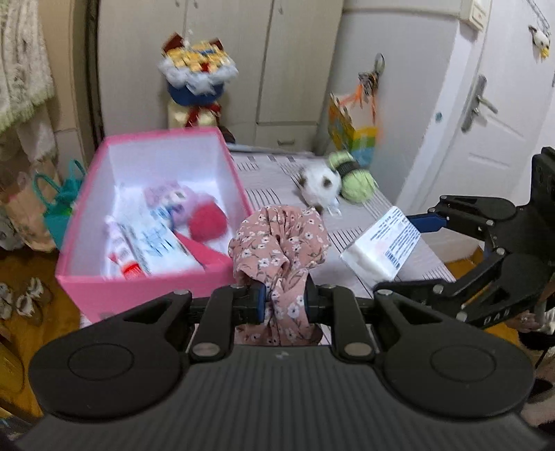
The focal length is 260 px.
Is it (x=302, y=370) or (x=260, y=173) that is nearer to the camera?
(x=302, y=370)

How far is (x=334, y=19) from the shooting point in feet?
3.092

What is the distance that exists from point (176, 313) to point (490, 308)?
6.58 inches

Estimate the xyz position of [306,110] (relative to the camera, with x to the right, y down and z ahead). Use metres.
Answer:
(0.133, -0.524, 1.237)

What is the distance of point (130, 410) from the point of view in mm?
34

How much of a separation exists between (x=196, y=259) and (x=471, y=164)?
106.5cm

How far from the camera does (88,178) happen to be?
0.270 m

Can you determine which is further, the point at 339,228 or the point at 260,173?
the point at 260,173

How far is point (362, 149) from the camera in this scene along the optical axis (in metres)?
0.926

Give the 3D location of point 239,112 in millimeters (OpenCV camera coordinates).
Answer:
(-186, -462, 1104)

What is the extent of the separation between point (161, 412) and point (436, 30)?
3.133 feet

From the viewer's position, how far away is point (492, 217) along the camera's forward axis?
17.3cm

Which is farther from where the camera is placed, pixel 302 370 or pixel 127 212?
pixel 127 212

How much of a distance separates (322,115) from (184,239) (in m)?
1.143

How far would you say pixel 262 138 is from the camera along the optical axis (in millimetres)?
1247

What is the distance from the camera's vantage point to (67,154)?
0.931m

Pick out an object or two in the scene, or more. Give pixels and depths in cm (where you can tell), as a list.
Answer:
- green knitted toy (357,177): 49.5 cm
- open pink box (146,281): 19.2 cm
- floral cloth (279,243)

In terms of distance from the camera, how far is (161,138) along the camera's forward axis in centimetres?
38.8
